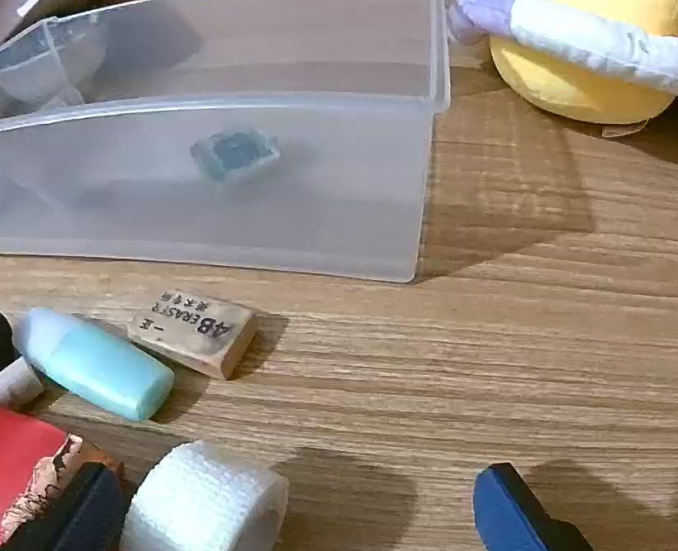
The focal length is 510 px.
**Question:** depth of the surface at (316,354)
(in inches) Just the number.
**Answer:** 6.5

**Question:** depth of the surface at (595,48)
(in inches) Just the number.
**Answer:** 7.0

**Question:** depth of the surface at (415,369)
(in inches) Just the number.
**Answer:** 6.2

